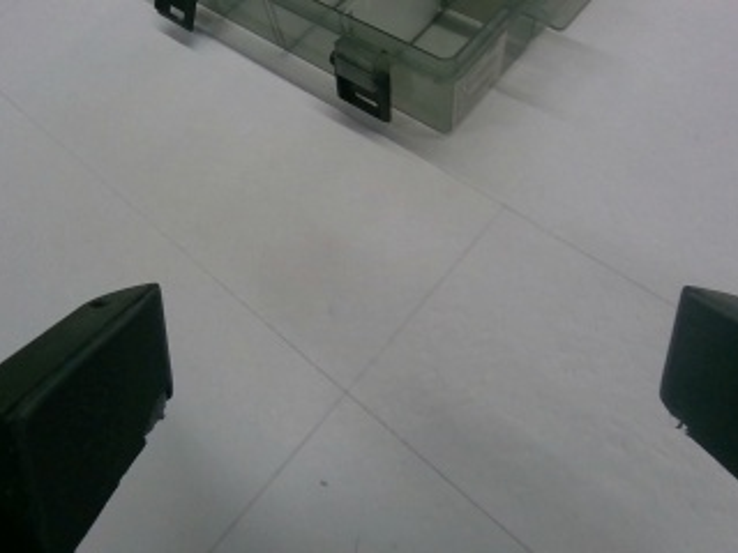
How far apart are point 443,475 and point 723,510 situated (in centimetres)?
8.0

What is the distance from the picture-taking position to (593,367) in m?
0.165

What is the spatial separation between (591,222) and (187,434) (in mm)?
164

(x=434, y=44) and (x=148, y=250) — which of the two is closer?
(x=148, y=250)

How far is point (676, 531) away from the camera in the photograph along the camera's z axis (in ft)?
0.472

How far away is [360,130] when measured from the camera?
21.8cm

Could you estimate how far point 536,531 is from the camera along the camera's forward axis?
148 millimetres

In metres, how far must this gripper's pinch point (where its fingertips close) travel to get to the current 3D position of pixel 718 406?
0.059

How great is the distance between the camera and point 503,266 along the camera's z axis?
0.184 meters

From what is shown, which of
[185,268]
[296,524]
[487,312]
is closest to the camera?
[296,524]

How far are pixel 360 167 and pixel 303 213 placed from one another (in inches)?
1.23

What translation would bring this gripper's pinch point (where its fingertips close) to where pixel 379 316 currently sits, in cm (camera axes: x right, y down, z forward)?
(-0.5, 0.8, 6.9)

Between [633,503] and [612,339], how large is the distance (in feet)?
0.166

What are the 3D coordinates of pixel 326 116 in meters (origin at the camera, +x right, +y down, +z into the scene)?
(-0.019, -0.072, 0.224)

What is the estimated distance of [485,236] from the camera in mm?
189

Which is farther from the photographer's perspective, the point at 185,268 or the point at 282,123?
the point at 282,123

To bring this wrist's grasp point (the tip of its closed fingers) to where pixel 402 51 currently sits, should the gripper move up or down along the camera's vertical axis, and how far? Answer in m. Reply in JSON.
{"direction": "up", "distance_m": 0.087}

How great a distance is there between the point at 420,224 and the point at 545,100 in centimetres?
7.9

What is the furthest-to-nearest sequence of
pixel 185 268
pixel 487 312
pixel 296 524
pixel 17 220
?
pixel 17 220
pixel 185 268
pixel 487 312
pixel 296 524

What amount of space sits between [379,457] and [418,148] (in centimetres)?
12.3

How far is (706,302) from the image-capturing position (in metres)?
0.081

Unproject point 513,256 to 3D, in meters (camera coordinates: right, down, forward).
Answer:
(0.053, -0.007, 0.185)

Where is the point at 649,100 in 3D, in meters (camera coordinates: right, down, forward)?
(0.116, -0.073, 0.205)

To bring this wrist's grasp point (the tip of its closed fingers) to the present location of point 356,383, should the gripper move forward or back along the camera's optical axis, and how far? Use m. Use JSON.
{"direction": "forward", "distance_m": 0.060}

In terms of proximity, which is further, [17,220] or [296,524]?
[17,220]

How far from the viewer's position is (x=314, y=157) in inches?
8.47

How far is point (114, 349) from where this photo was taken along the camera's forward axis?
0.073 m
